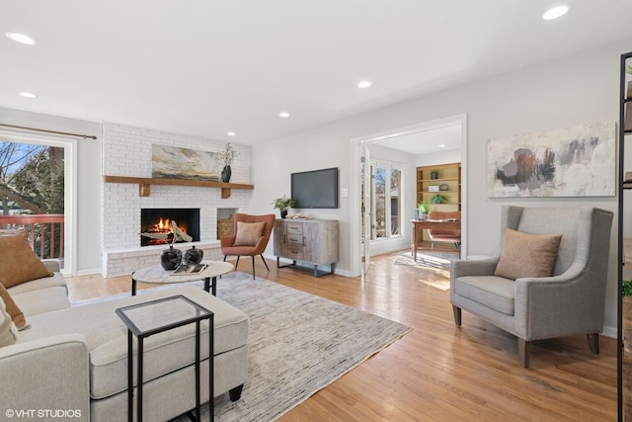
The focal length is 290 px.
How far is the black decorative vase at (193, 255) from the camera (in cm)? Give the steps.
Opposite edges: (183, 255), (203, 255)
Real size ≈ 20.6 cm
Size in pixels = 203 − 183 = 20 px
Depth = focal length × real size ÷ size in pixels = 290 × 20.6 ÷ 20 = 298.7 cm
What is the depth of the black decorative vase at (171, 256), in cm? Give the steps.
Opposite edges: (171, 245), (171, 270)
Real size ≈ 24.2 cm
Size in pixels = 270 − 245 = 25 px
Depth = focal length × real size ÷ size in pixels = 290 × 24.2 ÷ 25 = 280.7 cm
